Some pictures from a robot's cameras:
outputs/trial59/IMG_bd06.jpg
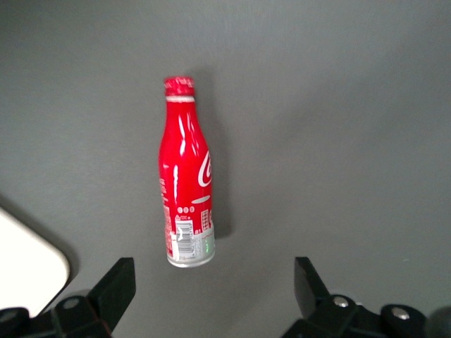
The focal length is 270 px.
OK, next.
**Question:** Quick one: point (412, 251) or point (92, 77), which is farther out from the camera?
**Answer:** point (412, 251)

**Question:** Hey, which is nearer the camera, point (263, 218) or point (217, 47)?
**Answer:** point (217, 47)

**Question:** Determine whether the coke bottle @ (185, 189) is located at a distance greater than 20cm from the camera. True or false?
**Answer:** true

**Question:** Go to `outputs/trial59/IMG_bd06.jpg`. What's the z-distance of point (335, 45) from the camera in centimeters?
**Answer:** 26.8cm

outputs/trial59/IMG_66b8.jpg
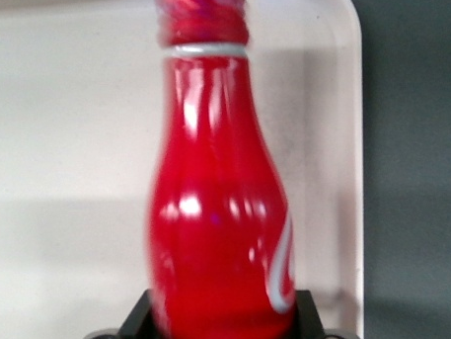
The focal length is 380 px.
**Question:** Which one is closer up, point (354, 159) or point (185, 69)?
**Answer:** point (185, 69)

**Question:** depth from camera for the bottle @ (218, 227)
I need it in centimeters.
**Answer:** 11.6cm

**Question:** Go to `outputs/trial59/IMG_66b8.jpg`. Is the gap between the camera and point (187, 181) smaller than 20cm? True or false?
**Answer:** true

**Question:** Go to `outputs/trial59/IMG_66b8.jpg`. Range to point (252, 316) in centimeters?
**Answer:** 11.8cm

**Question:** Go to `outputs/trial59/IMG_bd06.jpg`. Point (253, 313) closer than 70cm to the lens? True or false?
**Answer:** true

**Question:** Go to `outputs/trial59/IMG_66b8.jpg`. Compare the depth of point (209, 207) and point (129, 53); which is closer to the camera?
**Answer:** point (209, 207)

